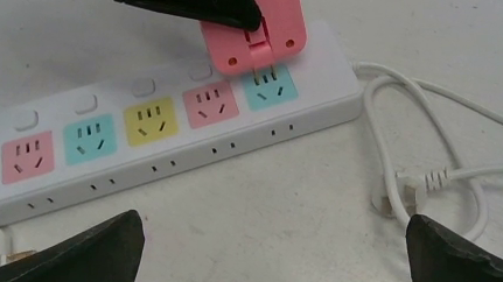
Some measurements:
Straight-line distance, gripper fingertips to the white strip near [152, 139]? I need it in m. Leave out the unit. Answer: 0.18
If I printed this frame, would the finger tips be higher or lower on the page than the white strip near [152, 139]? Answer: lower
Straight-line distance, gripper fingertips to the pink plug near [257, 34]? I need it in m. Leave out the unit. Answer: 0.18
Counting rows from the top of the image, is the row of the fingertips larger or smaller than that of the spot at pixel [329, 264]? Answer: smaller
